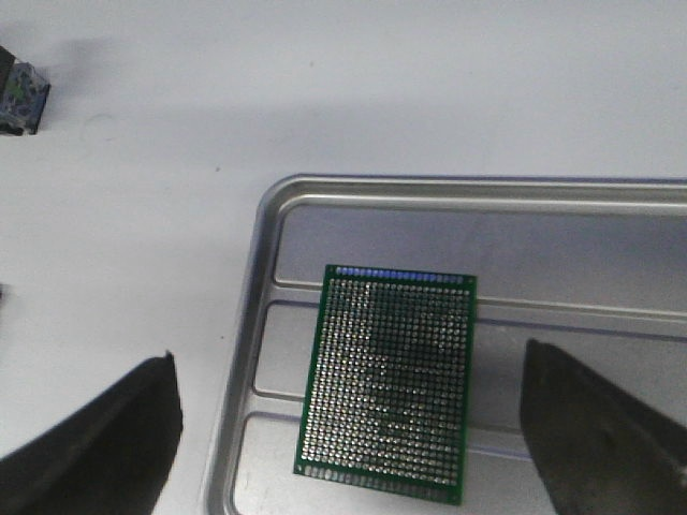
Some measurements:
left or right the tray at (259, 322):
left
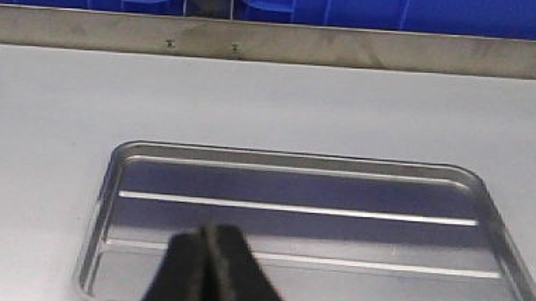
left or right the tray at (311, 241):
right
